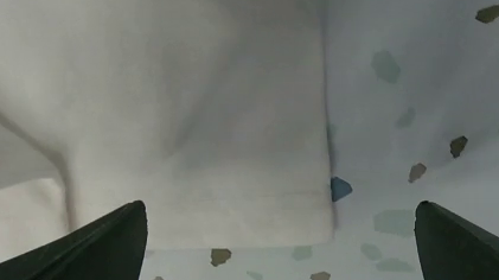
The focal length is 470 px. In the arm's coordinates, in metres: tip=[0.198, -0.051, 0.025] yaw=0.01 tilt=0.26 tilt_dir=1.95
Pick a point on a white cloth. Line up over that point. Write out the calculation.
White cloth: pixel (59, 100)
Spot straight below the gripper: (286, 174)
Gap right in the picture ≈ -0.075 m
Gap up in the picture ≈ 0.028 m
Picture right, in the arm's axes = (cos(yaw), sin(yaw)) = (cos(0.01), sin(0.01)) = (1.000, 0.010)
Picture up, in the arm's axes = (-sin(yaw), cos(yaw)) = (-0.010, 1.000)
Move = gap right × picture right + gap up × picture up = -0.075 × (1.000, 0.010) + 0.028 × (-0.010, 1.000) = (-0.075, 0.027) m
Target = tip + move = (0.198, -0.051) + (-0.075, 0.027) = (0.123, -0.024) m
Length of the move = √((-0.075)² + 0.027²) = 0.080 m
Lined up already (within 0.02 m)? 0.080 ≥ 0.02, so no
